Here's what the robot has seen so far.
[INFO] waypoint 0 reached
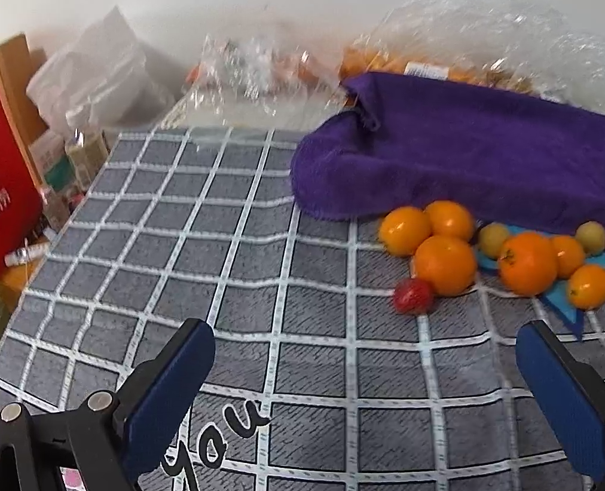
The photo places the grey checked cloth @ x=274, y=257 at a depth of 244mm.
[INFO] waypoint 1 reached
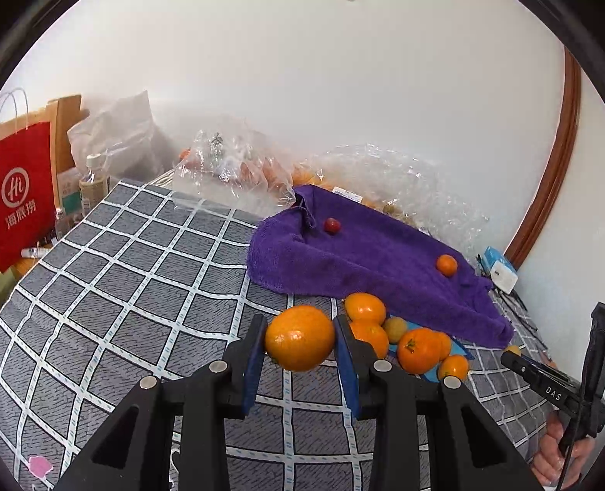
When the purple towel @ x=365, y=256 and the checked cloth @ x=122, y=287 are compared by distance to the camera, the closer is the checked cloth.
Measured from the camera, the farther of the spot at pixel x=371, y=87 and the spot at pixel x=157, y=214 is the spot at pixel x=371, y=87.
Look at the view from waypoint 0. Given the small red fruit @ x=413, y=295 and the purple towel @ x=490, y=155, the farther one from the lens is the purple towel.
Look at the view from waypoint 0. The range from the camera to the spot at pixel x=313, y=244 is 252mm.
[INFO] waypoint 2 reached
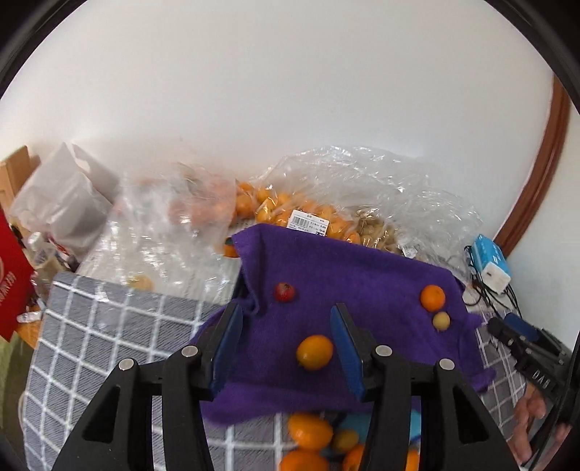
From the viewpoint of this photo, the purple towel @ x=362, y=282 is 292mm away.
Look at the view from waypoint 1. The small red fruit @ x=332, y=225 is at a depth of 319mm.
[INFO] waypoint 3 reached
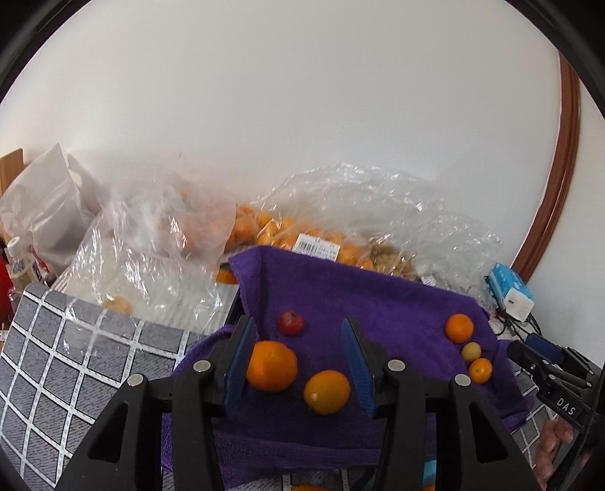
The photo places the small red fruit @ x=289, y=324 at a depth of 197mm.
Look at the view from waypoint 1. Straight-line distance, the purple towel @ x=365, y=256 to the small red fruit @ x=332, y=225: 60mm.
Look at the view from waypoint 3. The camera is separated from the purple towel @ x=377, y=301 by 269mm.
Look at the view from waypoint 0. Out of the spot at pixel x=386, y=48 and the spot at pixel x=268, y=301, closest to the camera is the spot at pixel x=268, y=301.
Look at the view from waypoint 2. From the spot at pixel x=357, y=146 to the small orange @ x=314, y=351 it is 319mm.
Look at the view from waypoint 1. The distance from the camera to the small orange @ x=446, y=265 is 347mm.
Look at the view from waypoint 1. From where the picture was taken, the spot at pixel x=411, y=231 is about 395mm away.
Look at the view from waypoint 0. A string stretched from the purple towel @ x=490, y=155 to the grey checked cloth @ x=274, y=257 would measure 229mm.
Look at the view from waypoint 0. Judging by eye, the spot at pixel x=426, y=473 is 141mm from the camera.
